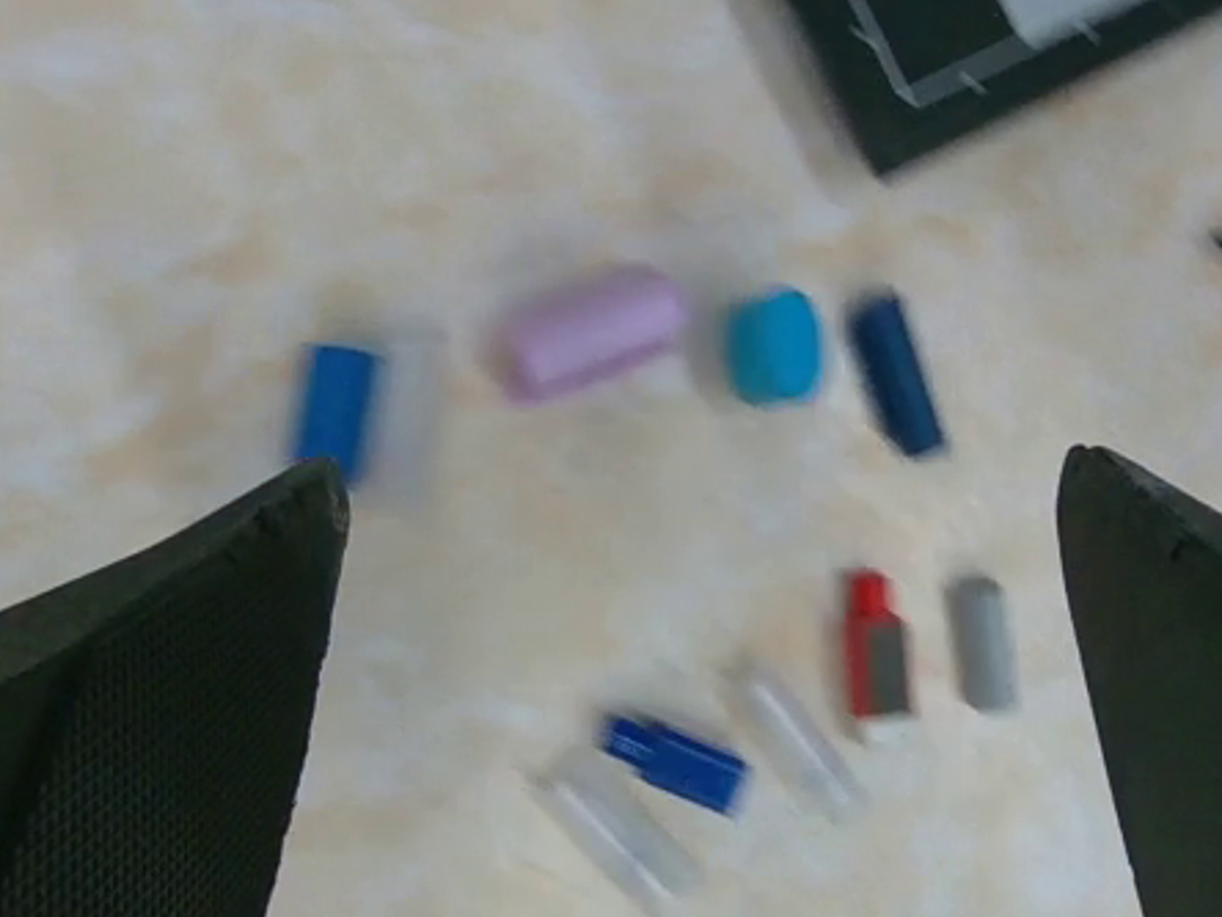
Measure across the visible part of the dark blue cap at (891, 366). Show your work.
Real size ≈ 4.1 cm
Edge pixels: (867, 298), (923, 456)
Size in pixels = sqrt((923 - 867)^2 + (456 - 298)^2) = 168 px
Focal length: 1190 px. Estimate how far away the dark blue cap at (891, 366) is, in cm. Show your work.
Distance = focal length * real size / size in pixels = 1190 * 4.1 / 168 = 29.0 cm
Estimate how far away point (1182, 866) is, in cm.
11.1
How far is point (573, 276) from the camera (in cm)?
28.6
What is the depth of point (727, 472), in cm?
29.0
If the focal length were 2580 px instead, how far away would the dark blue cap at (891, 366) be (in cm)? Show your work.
Distance = focal length * real size / size in pixels = 2580 * 4.1 / 168 = 63.0 cm
